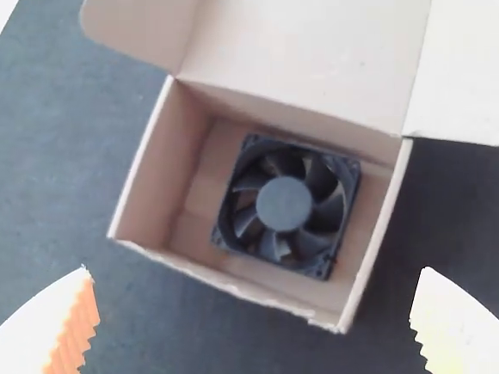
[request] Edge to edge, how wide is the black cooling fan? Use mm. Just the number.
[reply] 92
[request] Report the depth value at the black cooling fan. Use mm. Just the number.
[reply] 346
